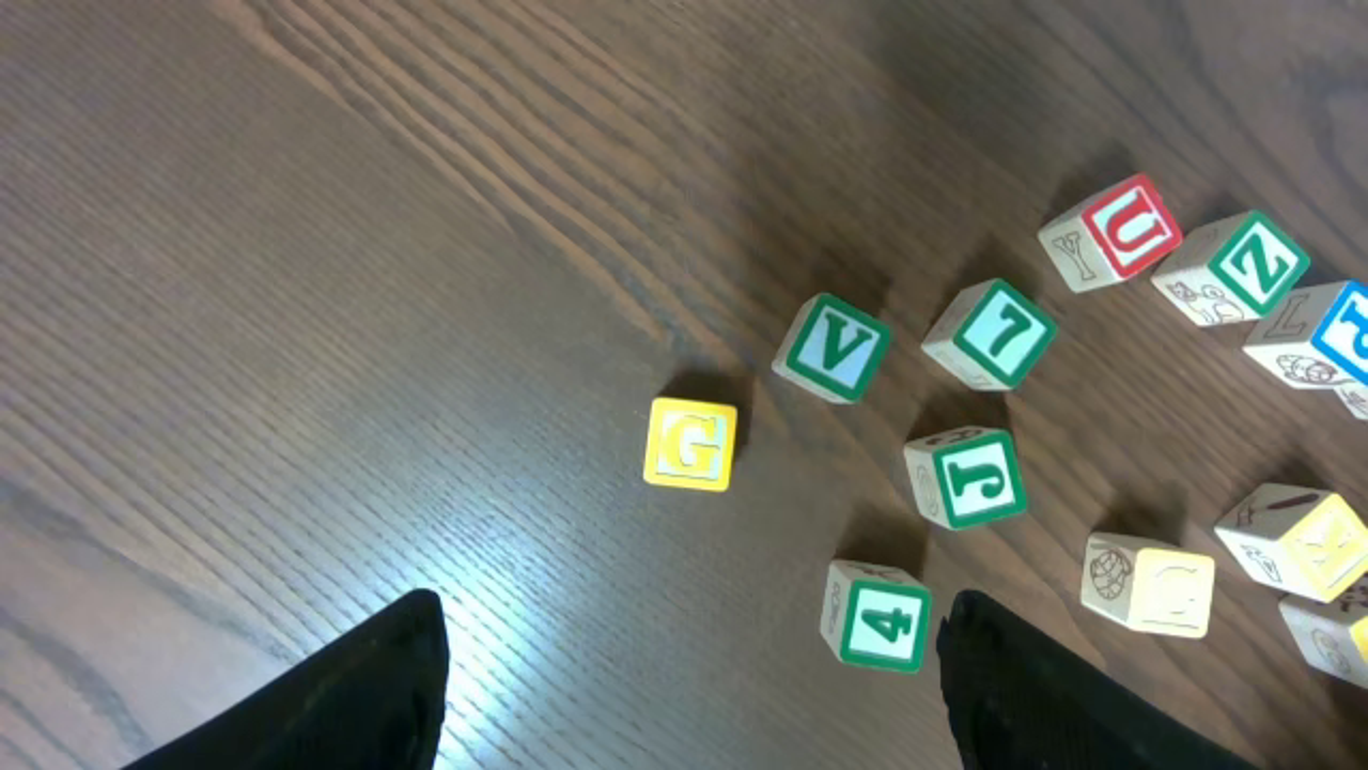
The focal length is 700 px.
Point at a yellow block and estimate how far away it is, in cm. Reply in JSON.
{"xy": [691, 439], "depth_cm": 24.4}
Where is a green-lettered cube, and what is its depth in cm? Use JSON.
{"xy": [877, 606], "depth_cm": 24.6}
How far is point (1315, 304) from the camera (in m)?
0.26
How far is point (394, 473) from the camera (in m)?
0.27
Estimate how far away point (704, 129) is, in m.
0.28
